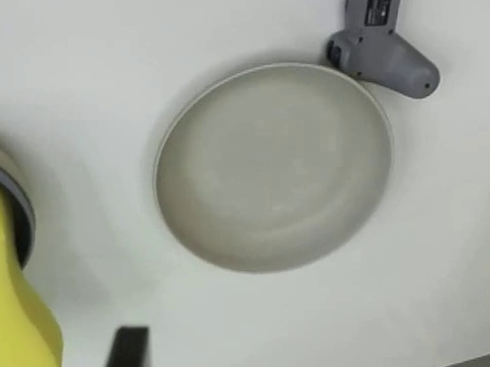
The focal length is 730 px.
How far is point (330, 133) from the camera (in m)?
0.698
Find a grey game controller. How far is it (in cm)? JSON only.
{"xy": [378, 55], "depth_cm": 62.6}
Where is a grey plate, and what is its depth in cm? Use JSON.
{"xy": [272, 162], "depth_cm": 71.1}
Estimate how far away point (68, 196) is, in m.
0.710
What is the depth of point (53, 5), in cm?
59.2
